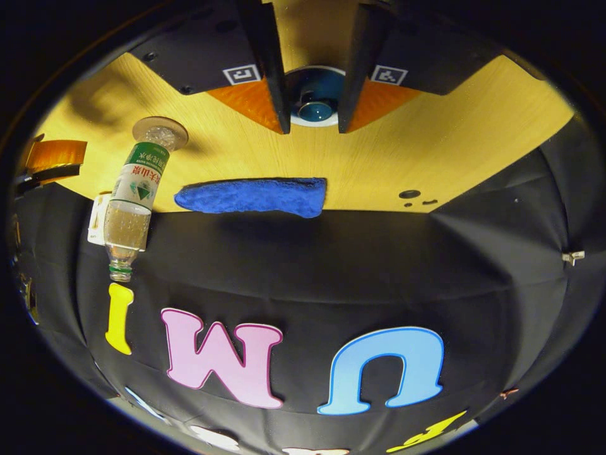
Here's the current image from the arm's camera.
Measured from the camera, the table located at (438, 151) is 24 centimeters away.
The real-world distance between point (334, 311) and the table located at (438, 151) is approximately 41 centimeters.
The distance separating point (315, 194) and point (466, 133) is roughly 31 centimeters.
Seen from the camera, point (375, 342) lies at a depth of 35 centimeters.
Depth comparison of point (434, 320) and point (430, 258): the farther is point (430, 258).
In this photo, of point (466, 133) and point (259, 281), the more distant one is point (259, 281).
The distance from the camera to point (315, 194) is 40 centimeters.
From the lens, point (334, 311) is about 40 centimeters away.
